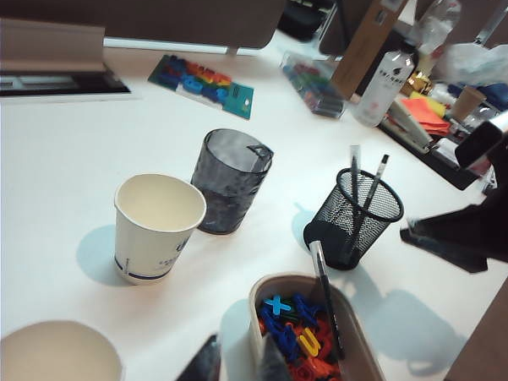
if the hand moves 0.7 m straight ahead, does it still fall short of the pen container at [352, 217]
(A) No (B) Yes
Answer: (A)
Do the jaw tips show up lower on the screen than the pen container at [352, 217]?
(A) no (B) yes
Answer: (B)
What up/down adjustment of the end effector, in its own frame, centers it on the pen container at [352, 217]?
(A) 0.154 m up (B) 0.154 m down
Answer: (B)
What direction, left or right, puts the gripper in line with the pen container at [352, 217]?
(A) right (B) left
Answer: (A)
